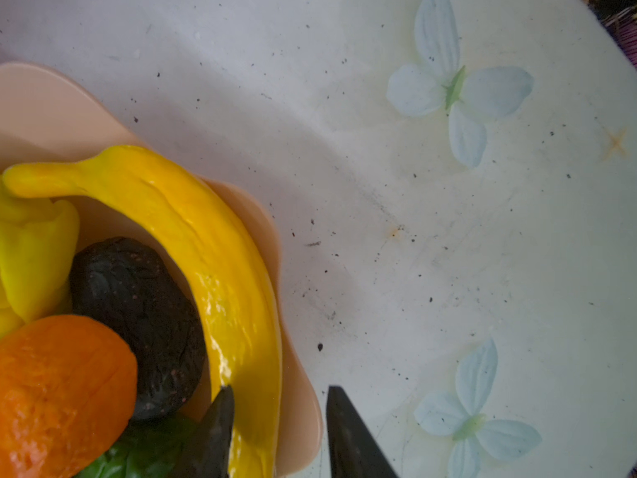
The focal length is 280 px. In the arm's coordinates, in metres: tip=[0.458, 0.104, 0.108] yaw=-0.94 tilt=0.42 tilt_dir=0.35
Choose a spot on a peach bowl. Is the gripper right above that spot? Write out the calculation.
Peach bowl: pixel (32, 118)
Where the gripper would land: (274, 388)
Offset right in the image ≈ -0.093 m
Offset up in the image ≈ 0.096 m
Image right, in the arm's axes = (cos(yaw), sin(yaw)) = (cos(-0.94), sin(-0.94)) = (0.590, -0.808)
Image up, in the arm's axes = (-sin(yaw), cos(yaw)) = (0.808, 0.590)
Move = offset right · image right + offset up · image up = -0.093 · (0.590, -0.808) + 0.096 · (0.808, 0.590) = (0.023, 0.132) m
Goal = tip + move = (0.458, 0.104) + (0.023, 0.132) = (0.481, 0.236) m
Distance to move = √(0.023² + 0.132²) = 0.134 m
Lined up (within 0.02 m)? 0.134 ≥ 0.02, so no
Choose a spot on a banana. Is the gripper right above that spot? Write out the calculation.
Banana: pixel (200, 247)
Where the gripper would land: (274, 388)
Offset right in the image ≈ -0.026 m
Offset up in the image ≈ 0.049 m
Image right, in the arm's axes = (cos(yaw), sin(yaw)) = (cos(-0.94), sin(-0.94)) = (0.590, -0.808)
Image up, in the arm's axes = (-sin(yaw), cos(yaw)) = (0.808, 0.590)
Move = offset right · image right + offset up · image up = -0.026 · (0.590, -0.808) + 0.049 · (0.808, 0.590) = (0.024, 0.050) m
Goal = tip + move = (0.458, 0.104) + (0.024, 0.050) = (0.482, 0.154) m
Distance to move = √(0.024² + 0.050²) = 0.055 m
Lined up (within 0.02 m)? 0.055 ≥ 0.02, so no
